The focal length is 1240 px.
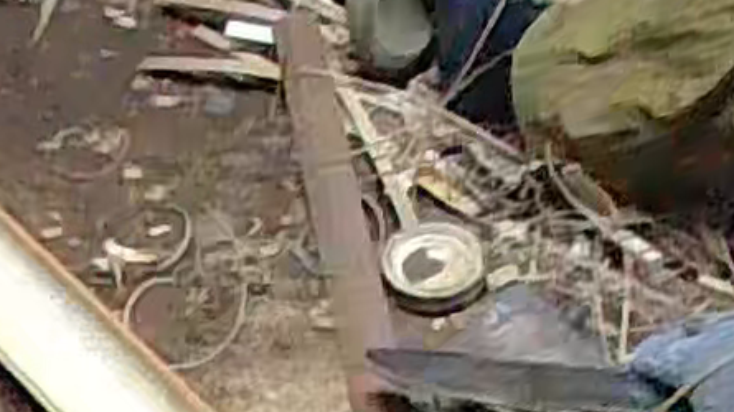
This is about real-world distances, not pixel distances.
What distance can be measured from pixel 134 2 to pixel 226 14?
0.319ft

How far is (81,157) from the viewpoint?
0.990 m

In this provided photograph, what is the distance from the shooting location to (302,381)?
32.50 inches

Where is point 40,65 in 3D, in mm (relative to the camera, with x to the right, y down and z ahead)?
(-285, -123, 1073)

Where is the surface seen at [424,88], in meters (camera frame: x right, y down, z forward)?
(0.045, -0.092, 0.966)

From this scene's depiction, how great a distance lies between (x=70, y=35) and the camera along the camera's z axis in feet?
3.579

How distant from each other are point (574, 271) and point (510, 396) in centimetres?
14.5

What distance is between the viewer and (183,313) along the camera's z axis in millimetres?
868

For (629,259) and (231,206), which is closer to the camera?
(629,259)

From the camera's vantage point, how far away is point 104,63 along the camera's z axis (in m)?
1.064

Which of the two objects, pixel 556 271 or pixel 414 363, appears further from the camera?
pixel 556 271

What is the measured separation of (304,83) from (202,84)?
95mm

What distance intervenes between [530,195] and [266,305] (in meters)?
0.202

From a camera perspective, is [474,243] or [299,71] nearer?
[474,243]

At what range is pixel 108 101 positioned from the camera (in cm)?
104.9

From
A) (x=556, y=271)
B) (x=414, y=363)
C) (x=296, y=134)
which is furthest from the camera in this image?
(x=296, y=134)

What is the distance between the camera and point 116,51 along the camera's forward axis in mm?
1068

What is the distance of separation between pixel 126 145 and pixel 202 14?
153mm

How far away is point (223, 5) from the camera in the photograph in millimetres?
1064

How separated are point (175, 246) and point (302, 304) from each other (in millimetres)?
112

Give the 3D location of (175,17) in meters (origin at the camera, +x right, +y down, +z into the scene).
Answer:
(-0.166, -0.164, 1.075)

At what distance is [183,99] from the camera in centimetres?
101.7

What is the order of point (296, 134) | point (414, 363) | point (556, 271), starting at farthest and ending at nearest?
point (296, 134)
point (556, 271)
point (414, 363)
